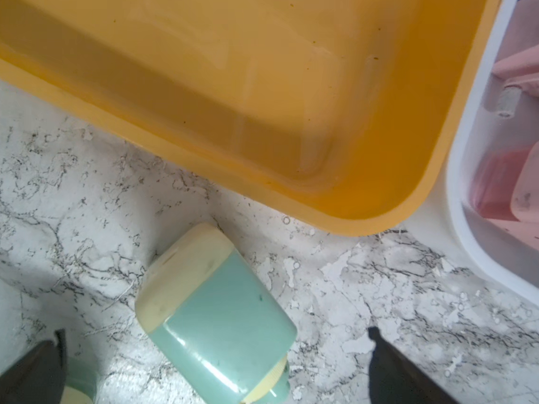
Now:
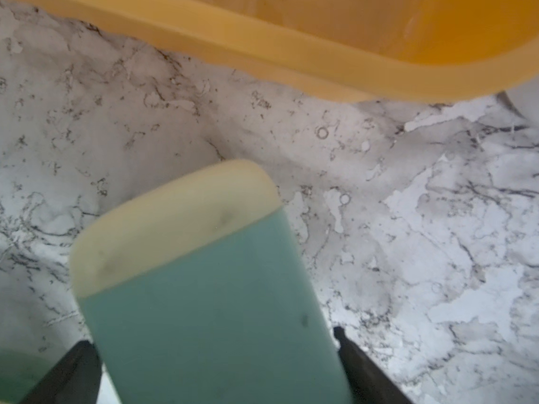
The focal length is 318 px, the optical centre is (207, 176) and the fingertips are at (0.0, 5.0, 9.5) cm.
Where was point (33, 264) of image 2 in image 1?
[79, 290]
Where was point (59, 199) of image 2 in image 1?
[104, 245]
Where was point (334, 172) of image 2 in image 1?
[291, 246]
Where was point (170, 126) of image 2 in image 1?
[188, 203]
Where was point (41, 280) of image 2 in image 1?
[84, 302]
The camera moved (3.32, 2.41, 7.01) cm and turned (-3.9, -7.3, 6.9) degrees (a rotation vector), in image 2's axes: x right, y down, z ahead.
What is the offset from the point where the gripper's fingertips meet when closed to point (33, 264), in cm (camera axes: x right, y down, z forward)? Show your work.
Match in image 1: (79, 290)
Lens distortion: small
Corrected for the turn = (79, 290) rotated by (3.9, 7.3, -6.9) degrees = (138, 274)
Shift in x = 138 - 33 = 105 px
Pixels from centre = 138 - 207 = -69 px
Depth = (focal length * move right - pixels from centre * move ahead) / shift = (318 * 3.32 - (-69) * 7.01) / 105 = (1055.76 - (-483.69)) / 105 = 1539.45 / 105 = 14.7 cm
Right of the camera: about -8.1 cm
Down from the camera: about 3.8 cm
From the fingertips = (right, down, depth) - fingertips = (-8.1, 3.8, 14.7) - (0.0, 5.0, 9.5) = (-8.1, -1.2, 5.2) cm
Between the fingers? no
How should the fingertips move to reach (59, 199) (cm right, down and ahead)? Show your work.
Match in image 1: (104, 245)
Lens distortion: small
Corrected for the turn = (104, 245) rotated by (3.9, 7.3, -6.9) degrees = (155, 230)
Shift in x = 155 - 59 = 96 px
Pixels from centre = 155 - 207 = -52 px
Depth = (focal length * move right - pixels from centre * move ahead) / shift = (318 * 3.32 - (-52) * 7.01) / 96 = (1055.76 - (-364.52)) / 96 = 1420.28 / 96 = 14.8 cm
Right of the camera = (x - centre x) * depth / focal length = (59 - 207) * 14.8 / 318 = -6.9 cm
Down from the camera = (y - centre y) * depth / focal length = (199 - 176) * 14.8 / 318 = 1.1 cm
From the fingertips = (right, down, depth) - fingertips = (-6.9, 1.1, 14.8) - (0.0, 5.0, 9.5) = (-6.9, -3.9, 5.3) cm
Between the fingers? no
